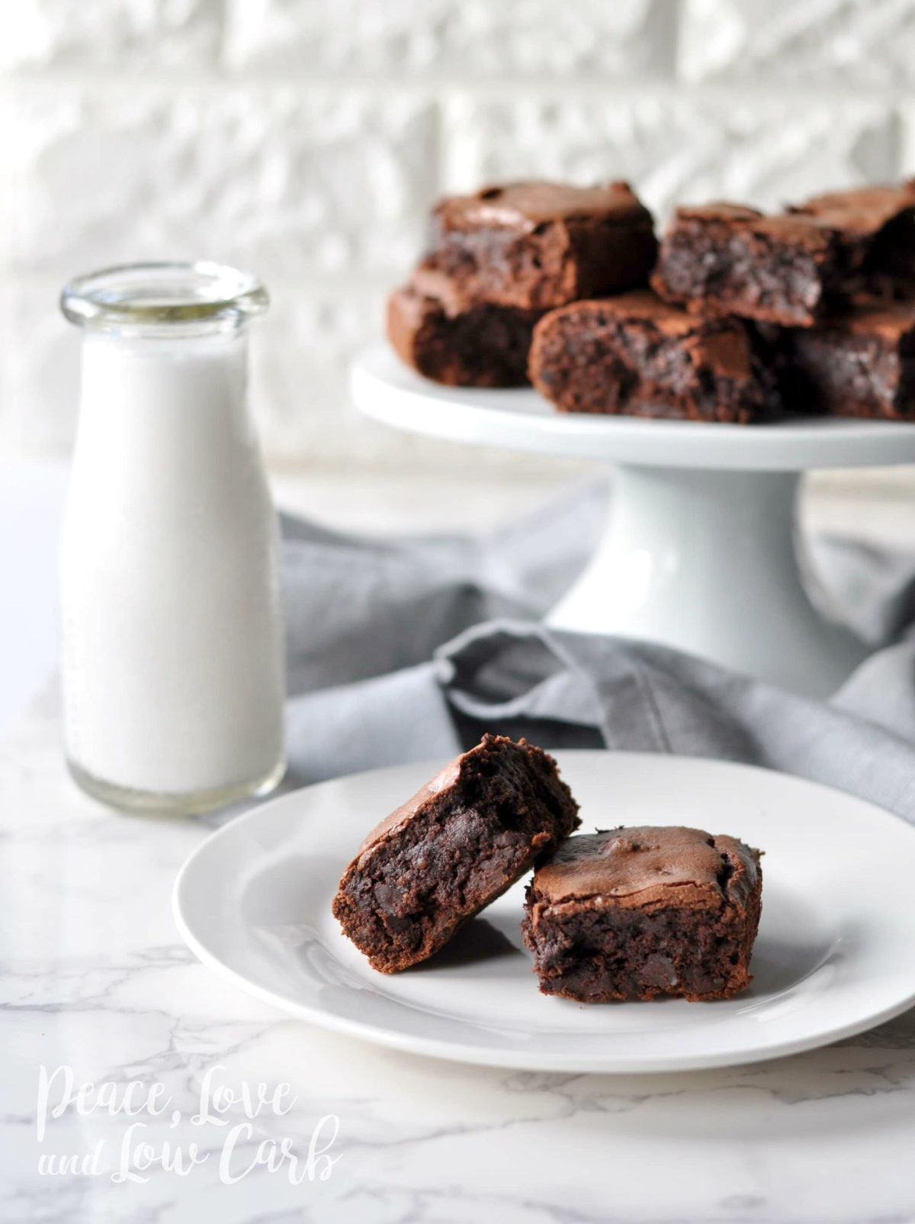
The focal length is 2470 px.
distance from camera to the brownie near <649, 361> (m)? Roughly is fine. -> It's 0.69 m away.
Give your best guess for how wide the glass milk bottle near <169, 547> is. [m] Roughly is fine. -> Just about 0.05 m.
How long is the brownie near <649, 361> in actual size (m)? Roughly is fine. -> I make the brownie near <649, 361> about 0.07 m.
How long is the glass milk bottle near <169, 547> physically (m)? Roughly is fine. -> It measures roughly 0.14 m.
Roughly how far is the brownie near <649, 361> from the glass milk bottle near <169, 547> in the actual scene (m)? Roughly is fine. -> I'd say 0.15 m.
